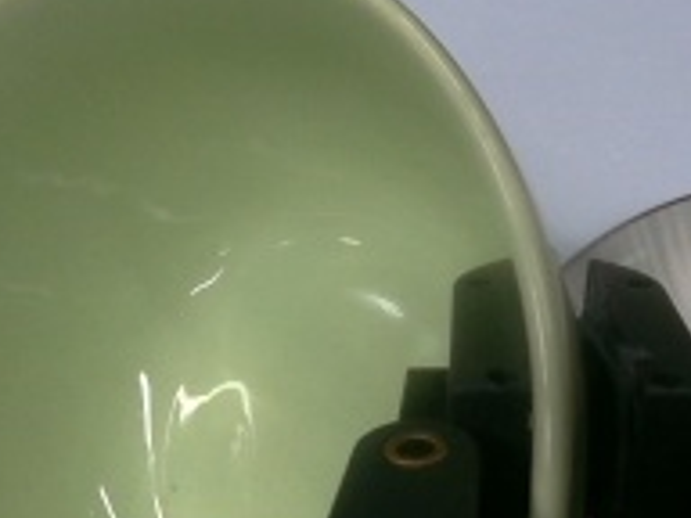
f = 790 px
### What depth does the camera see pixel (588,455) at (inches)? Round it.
3

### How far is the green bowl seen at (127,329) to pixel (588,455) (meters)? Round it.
0.13

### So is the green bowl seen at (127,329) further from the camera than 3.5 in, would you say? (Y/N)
Y

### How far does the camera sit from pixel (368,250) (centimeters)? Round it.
17

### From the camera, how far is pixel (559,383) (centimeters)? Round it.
8

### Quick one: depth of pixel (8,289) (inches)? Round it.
7

